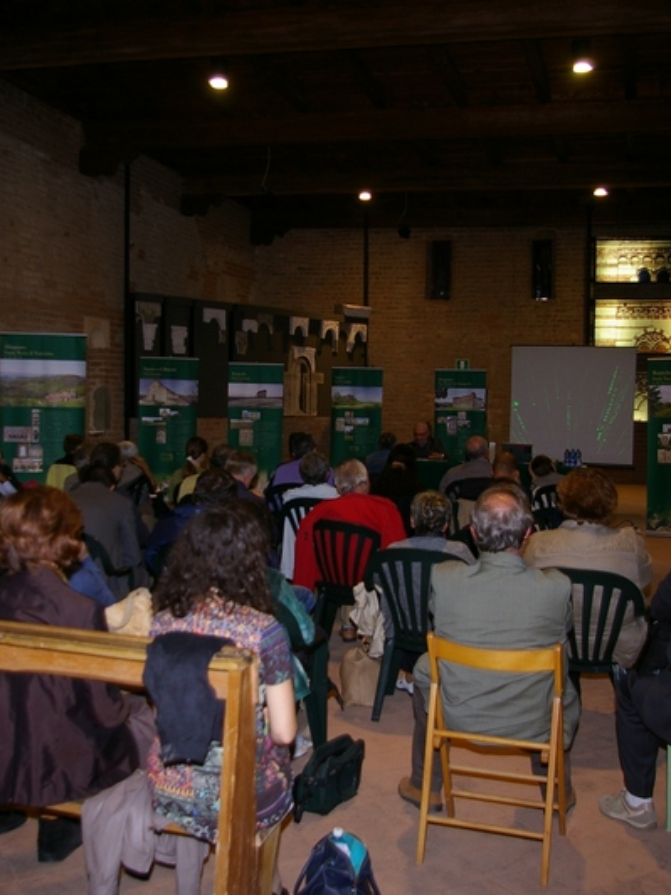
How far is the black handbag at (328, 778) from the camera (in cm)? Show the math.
Edge pixels: (361, 739), (296, 822)
Real size ≈ 35.2 cm
Size in the image = sqrt((361 - 296)^2 + (822 - 739)^2) = 105 px
Focal length ≈ 980 px
Distance from the camera = focal length * real size / size in the image = 980 * 35.2 / 105 = 328.5 cm
